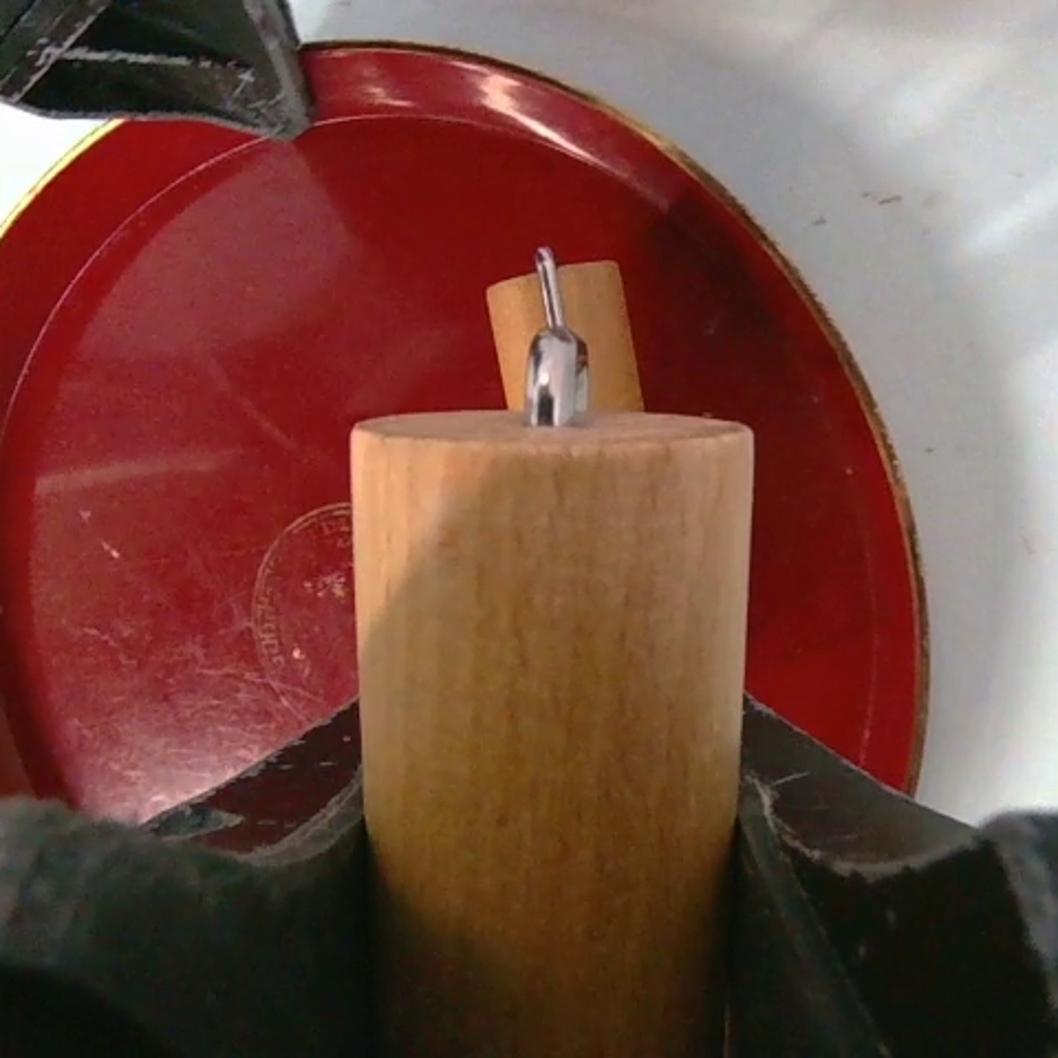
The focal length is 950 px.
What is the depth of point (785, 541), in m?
0.232
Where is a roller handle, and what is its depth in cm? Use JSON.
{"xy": [552, 638], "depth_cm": 7.6}
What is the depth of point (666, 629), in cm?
7.9
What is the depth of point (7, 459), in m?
0.302
